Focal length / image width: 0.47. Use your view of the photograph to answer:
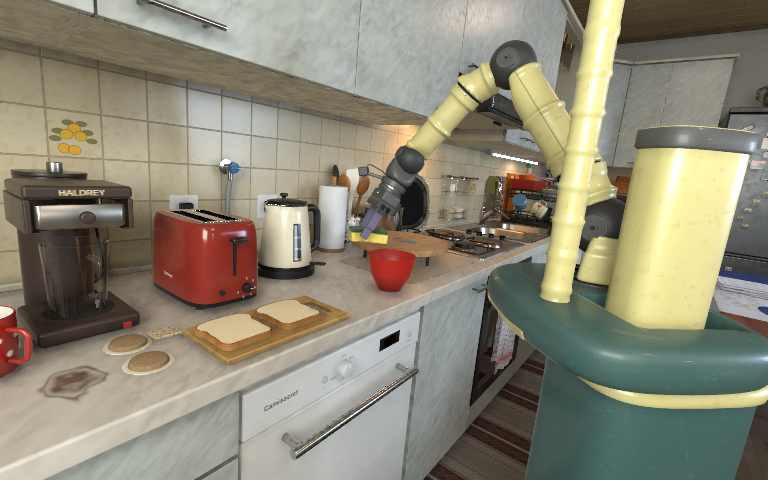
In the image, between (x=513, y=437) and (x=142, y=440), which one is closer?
(x=142, y=440)

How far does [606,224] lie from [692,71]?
3605 mm

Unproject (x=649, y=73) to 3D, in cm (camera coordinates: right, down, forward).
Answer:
(236.8, -148.5, 333.9)

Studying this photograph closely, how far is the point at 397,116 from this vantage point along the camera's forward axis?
1410mm

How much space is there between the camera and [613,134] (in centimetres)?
351.6

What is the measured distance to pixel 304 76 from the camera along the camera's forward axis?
2.970 feet

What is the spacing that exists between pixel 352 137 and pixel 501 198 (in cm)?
169.2

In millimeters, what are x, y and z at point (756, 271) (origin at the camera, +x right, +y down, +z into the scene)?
(2827, 239, 2841)

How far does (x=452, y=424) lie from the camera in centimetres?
149.7

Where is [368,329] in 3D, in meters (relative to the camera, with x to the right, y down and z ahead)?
(-0.036, 0.209, 0.873)

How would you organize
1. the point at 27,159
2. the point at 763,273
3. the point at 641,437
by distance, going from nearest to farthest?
the point at 641,437 → the point at 27,159 → the point at 763,273

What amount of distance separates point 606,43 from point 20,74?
3.656 ft

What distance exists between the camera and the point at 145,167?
1010mm

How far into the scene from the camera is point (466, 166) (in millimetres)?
2551

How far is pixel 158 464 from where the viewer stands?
0.549m

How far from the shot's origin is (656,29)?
338.3 cm

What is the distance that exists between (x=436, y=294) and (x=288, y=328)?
51.7cm

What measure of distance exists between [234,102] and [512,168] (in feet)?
8.660

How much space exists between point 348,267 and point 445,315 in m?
0.363

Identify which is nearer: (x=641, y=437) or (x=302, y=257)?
(x=641, y=437)

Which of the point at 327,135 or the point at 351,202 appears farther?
the point at 351,202

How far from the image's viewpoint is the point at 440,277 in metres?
1.242

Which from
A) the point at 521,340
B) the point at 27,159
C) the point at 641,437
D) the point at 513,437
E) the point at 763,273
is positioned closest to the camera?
the point at 641,437
